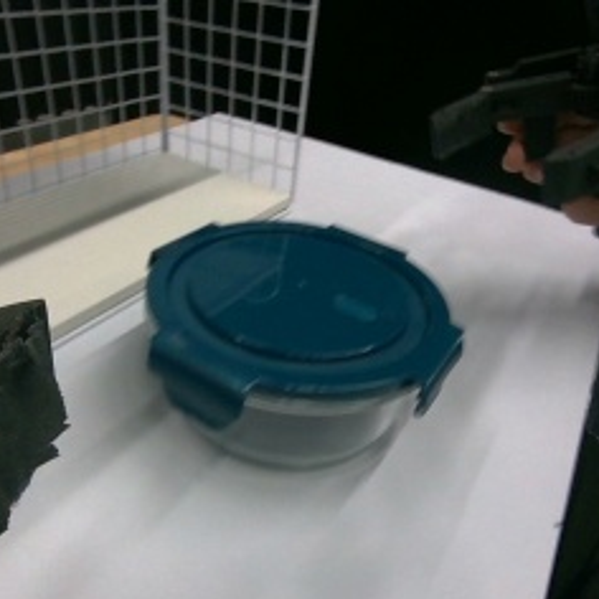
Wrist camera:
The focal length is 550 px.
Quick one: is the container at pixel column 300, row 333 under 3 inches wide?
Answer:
no
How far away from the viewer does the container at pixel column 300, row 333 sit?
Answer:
238 millimetres
